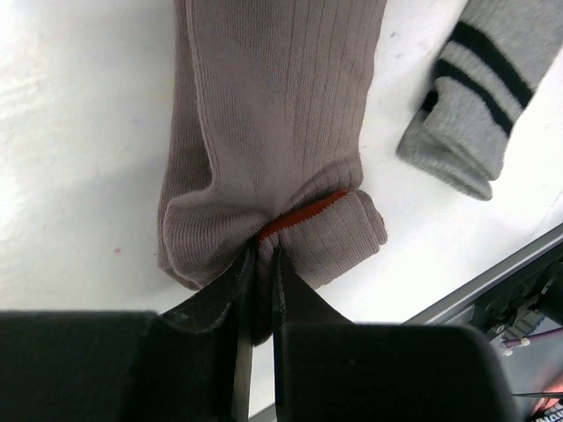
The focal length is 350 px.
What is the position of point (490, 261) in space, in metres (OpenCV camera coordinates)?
(0.177, 0.041, 0.287)

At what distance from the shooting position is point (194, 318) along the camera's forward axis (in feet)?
0.244

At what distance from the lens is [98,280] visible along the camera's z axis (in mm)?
135

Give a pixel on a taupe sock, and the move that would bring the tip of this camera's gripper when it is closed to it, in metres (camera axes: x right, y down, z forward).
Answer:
(274,114), offset (0.004, -0.055, -0.019)

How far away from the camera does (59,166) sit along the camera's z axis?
111 millimetres

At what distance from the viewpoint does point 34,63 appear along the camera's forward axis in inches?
3.81

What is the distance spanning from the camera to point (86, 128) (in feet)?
0.361

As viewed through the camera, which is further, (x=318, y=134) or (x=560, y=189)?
(x=560, y=189)

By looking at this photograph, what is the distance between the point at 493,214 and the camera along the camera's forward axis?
25.5 cm

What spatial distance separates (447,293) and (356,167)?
6.87 inches

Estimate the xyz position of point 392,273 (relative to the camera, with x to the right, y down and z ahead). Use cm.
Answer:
(7.5, 4.0, 22.8)

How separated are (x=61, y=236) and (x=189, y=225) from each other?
1.79 inches

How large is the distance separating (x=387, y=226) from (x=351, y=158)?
63mm

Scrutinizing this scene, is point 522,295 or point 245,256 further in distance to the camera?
point 522,295

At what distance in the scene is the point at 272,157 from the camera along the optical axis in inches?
5.28

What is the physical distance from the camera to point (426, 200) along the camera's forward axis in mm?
208

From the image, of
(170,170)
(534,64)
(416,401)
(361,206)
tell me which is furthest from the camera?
(534,64)

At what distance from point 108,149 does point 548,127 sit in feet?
0.904
